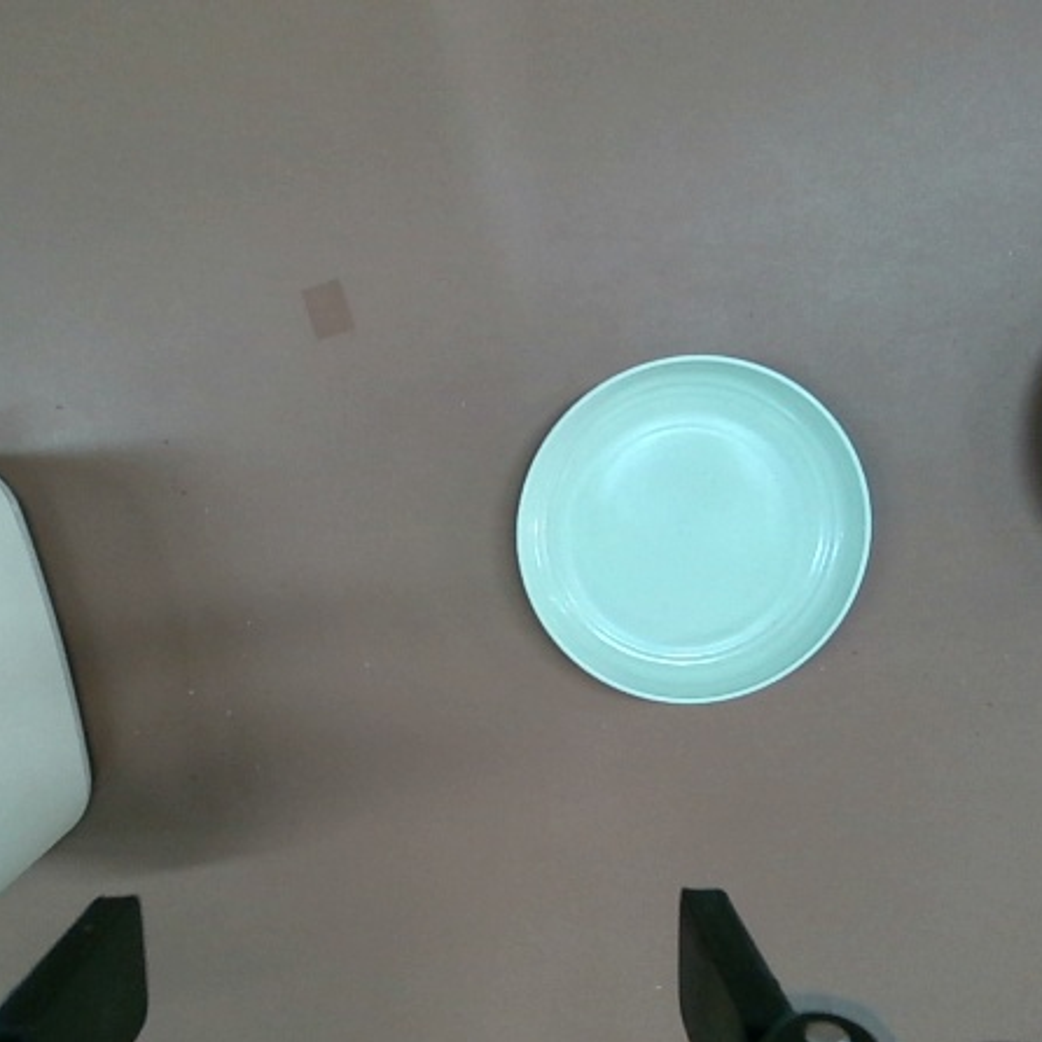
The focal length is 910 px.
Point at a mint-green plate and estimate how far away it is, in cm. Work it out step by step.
Position in the image: (692, 503)
Opposite edges: (517, 529), (870, 529)
Size in pixels = 870 - 517 = 353 px
Real size: about 20.1 cm
Distance from the camera = focal length * real size / size in pixels = 910 * 20.1 / 353 = 51.8 cm
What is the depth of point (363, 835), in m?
0.584
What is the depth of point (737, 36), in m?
0.491
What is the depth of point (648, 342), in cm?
52.1
